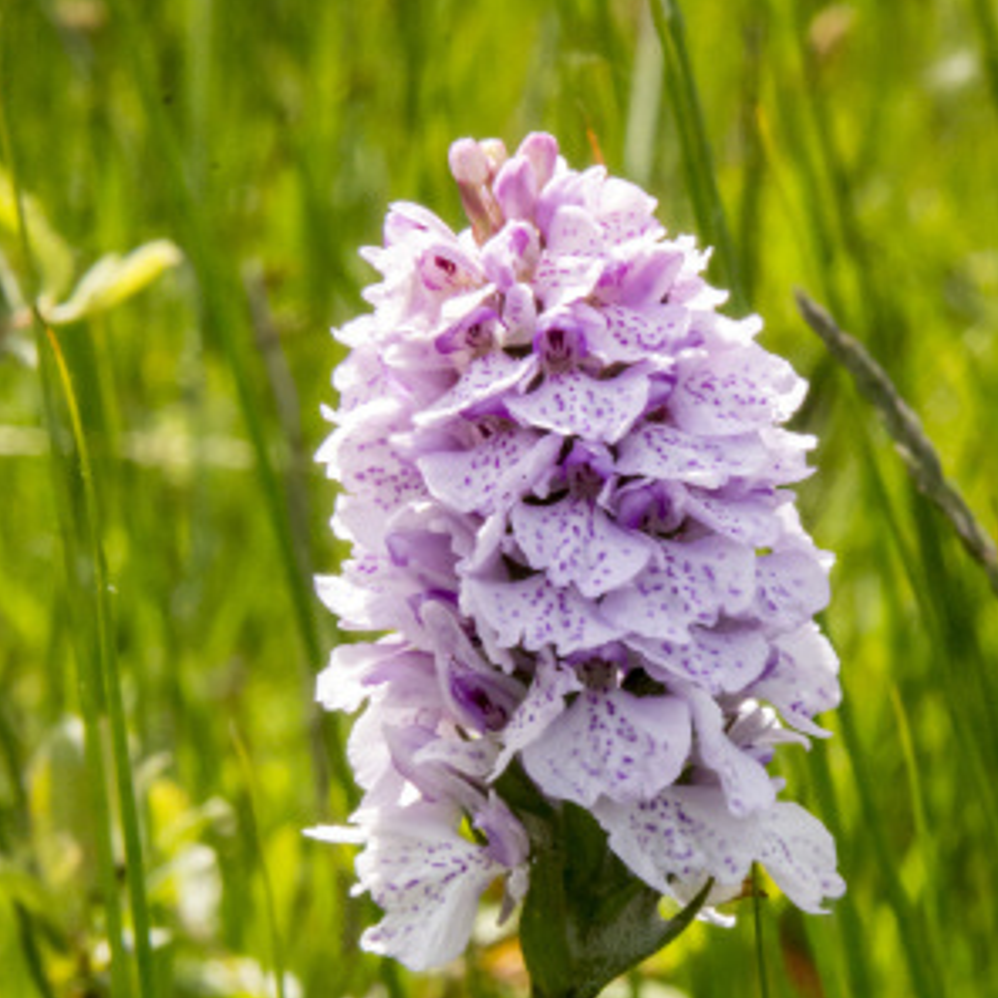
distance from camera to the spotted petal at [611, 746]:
23 centimetres
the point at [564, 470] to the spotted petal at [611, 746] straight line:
2 centimetres
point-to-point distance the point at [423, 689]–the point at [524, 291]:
3 centimetres
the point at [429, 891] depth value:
24 centimetres
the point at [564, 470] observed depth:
24 centimetres
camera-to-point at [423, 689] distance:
24 centimetres
